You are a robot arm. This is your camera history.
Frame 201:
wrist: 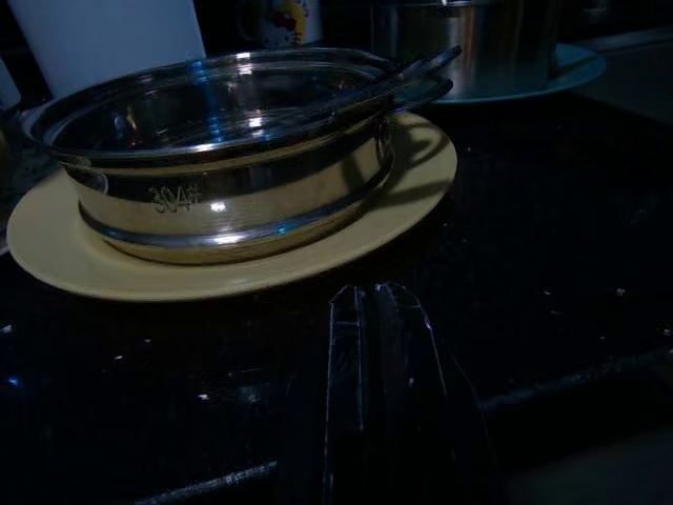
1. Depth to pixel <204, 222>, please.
167 mm.
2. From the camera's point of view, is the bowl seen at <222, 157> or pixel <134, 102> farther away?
Pixel <134, 102>.
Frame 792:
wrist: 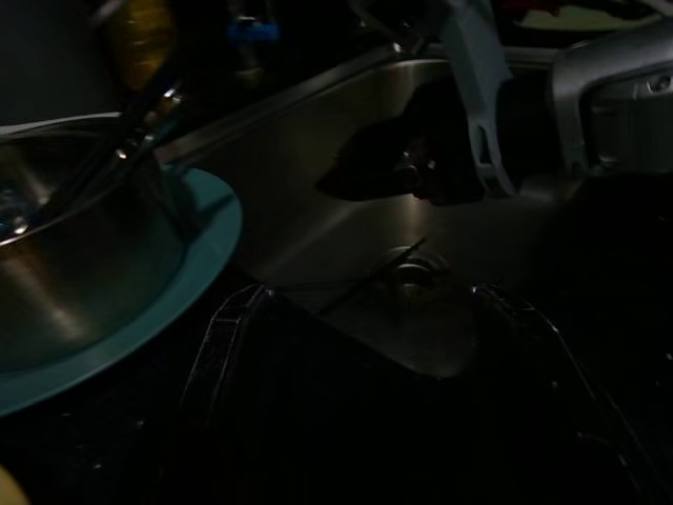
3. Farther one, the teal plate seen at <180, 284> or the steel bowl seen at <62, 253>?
The teal plate.
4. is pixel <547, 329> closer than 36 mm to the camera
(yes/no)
No.
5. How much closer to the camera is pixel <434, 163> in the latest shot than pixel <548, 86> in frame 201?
103 mm.
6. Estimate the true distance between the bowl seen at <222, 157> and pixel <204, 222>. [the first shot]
29 mm.
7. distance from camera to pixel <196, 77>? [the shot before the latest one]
245 mm.
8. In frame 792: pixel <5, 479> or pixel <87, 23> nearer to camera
Pixel <5, 479>.
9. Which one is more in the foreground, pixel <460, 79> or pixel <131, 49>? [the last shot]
Pixel <460, 79>.
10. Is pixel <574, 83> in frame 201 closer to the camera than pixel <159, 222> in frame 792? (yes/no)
No.
